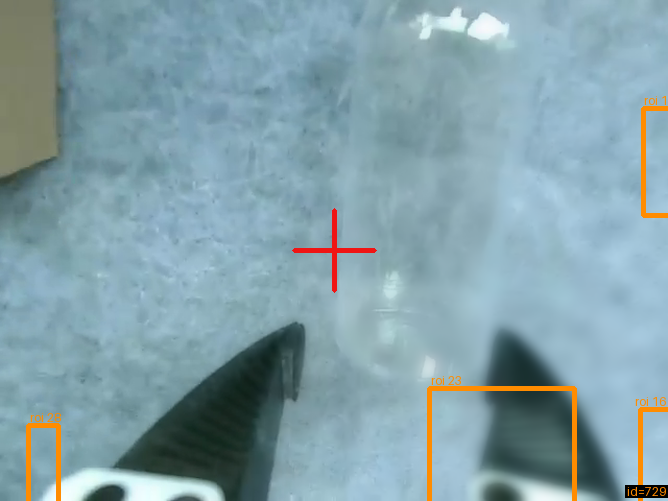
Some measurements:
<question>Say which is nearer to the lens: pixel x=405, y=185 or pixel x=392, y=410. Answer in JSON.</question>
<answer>{"estimate": "pixel x=405, y=185"}</answer>
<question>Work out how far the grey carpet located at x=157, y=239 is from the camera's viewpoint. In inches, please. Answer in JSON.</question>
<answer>{"estimate_in": 5.8}</answer>
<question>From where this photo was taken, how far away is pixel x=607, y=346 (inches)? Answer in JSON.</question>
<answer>{"estimate_in": 6.4}</answer>
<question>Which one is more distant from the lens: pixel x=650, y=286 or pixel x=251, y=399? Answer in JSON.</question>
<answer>{"estimate": "pixel x=650, y=286"}</answer>
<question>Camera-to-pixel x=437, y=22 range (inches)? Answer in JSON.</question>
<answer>{"estimate_in": 5.0}</answer>
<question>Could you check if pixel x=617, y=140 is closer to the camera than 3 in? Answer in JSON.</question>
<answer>{"estimate": false}</answer>
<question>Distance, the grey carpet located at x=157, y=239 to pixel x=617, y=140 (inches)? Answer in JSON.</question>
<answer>{"estimate_in": 5.6}</answer>
